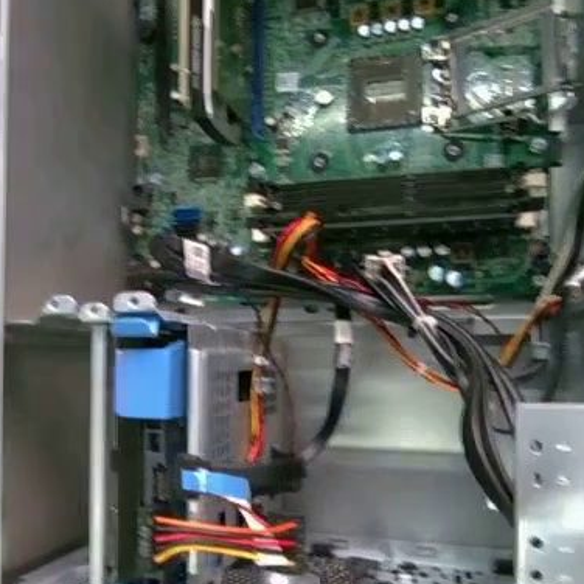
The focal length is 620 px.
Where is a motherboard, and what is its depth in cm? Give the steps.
Position in the image: (370, 100)
Opposite edges: (139, 109), (556, 136)
Size in the image = √((556 - 139)² + (136 - 109)²) = 418 px
Physical size ≈ 24.8 cm
Depth = focal length × physical size / size in the image = 620 × 24.8 / 418 = 36.8 cm
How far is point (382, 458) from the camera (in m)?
0.363
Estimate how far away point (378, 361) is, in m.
0.365
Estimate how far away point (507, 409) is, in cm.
24.9
